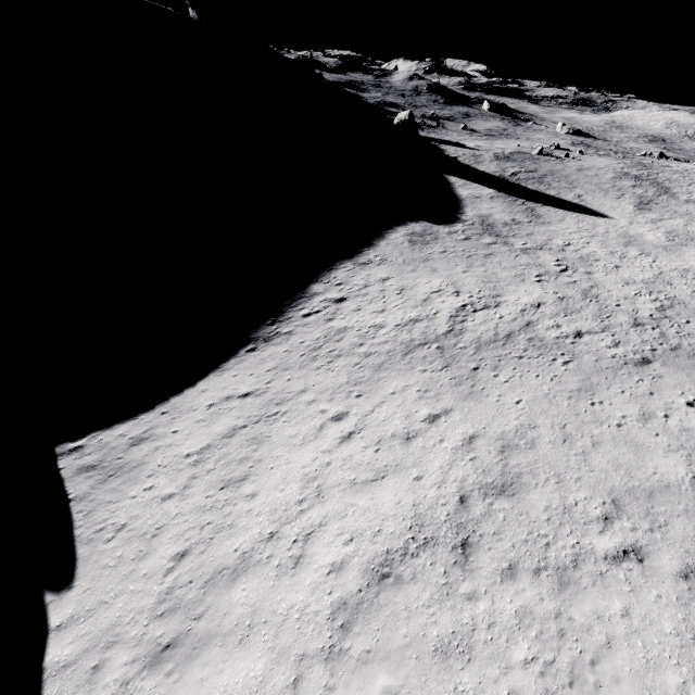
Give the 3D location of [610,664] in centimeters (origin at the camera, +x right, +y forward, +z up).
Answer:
(529, 698, -636)

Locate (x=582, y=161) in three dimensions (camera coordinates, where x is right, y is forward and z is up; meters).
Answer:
(36.22, 53.53, 28.69)

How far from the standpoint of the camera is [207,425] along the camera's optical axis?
12.8 meters

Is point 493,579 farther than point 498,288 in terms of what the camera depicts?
No

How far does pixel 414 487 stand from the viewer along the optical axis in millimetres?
10508

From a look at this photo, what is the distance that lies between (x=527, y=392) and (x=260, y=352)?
38.0 feet

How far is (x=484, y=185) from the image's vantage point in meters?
42.7

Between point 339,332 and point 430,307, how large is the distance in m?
5.49

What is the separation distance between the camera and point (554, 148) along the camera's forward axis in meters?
67.3

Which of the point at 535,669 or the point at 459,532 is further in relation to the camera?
the point at 459,532

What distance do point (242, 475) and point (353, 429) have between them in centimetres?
399

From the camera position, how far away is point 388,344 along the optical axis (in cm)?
1662

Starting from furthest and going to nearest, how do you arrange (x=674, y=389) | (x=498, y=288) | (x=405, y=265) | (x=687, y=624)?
(x=405, y=265), (x=498, y=288), (x=674, y=389), (x=687, y=624)

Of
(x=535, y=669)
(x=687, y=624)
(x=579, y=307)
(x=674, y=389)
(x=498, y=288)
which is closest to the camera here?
(x=535, y=669)

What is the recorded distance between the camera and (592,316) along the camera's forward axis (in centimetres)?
1844

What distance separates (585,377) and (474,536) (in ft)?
29.6

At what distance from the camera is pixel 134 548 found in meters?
9.17

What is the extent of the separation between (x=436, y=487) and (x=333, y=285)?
1399 cm

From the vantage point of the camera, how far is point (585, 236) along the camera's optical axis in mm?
30734

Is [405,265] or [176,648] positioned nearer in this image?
[176,648]

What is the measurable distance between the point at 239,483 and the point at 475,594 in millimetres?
7060

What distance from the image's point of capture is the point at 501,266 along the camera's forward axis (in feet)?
78.6

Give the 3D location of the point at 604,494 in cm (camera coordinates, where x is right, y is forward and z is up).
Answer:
(736, 995, -421)
